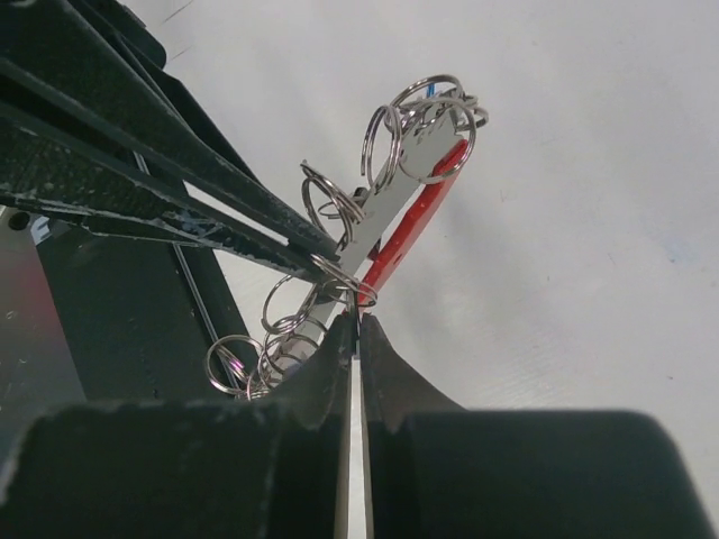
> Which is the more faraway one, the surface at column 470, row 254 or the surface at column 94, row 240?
The surface at column 94, row 240.
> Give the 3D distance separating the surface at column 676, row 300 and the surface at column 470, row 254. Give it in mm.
Roughly 138 mm.
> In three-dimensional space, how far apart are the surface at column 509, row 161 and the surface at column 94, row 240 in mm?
Roughly 366 mm.
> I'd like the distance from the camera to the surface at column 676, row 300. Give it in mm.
Roughly 290 mm.
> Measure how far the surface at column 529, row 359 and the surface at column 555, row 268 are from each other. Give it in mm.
Roughly 67 mm.
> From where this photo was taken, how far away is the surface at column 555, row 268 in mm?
Roughly 310 mm.
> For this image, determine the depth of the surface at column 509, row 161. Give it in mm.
Roughly 325 mm.
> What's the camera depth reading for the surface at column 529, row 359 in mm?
Roughly 307 mm.
